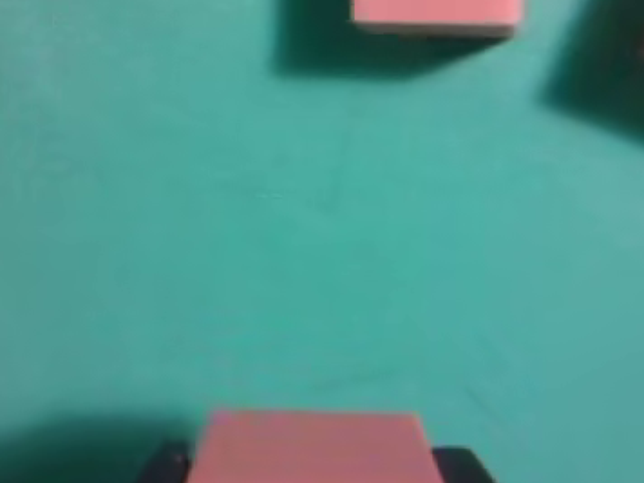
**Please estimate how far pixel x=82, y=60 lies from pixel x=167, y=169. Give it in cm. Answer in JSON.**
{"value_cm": 3.2}

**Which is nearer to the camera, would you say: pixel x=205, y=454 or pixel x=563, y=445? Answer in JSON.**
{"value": "pixel x=205, y=454"}

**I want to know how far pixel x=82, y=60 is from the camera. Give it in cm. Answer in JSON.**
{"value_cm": 20.8}

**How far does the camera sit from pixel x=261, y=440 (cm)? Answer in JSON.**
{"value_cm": 11.2}

